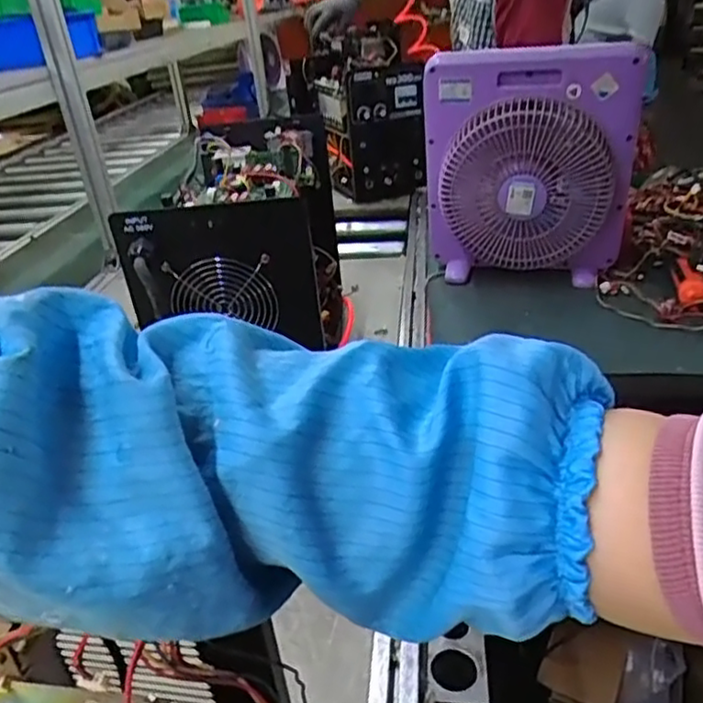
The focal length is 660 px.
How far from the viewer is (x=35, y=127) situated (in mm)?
2581

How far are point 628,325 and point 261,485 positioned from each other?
819mm

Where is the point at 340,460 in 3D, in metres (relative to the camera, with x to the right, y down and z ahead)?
(-0.004, 0.040, 0.244)

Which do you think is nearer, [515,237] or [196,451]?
[196,451]

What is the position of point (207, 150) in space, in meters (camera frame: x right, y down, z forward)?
(-0.212, -0.297, 0.973)

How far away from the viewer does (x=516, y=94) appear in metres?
0.950

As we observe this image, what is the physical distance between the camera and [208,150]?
95.1 centimetres

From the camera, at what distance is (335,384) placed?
0.250 metres

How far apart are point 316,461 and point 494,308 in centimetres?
81.4

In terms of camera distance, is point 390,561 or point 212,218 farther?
point 212,218

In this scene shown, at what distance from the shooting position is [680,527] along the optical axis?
0.728 ft

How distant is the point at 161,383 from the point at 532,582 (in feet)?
0.464

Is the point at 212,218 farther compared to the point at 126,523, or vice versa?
the point at 212,218

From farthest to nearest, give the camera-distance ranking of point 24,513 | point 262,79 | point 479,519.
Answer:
point 262,79 → point 479,519 → point 24,513

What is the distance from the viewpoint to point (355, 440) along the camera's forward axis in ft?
0.804

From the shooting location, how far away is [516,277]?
3.437 feet

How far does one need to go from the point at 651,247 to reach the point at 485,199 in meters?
0.293

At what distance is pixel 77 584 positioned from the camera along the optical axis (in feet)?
0.659

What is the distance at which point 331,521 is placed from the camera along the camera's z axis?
0.243 meters

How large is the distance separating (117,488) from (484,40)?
4.599ft

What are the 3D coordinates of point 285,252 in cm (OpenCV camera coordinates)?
(-6.7, -10.1, 67.2)

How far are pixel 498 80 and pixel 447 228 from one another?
0.227m

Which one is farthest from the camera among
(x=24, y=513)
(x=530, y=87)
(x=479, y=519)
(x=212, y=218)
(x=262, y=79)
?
(x=262, y=79)
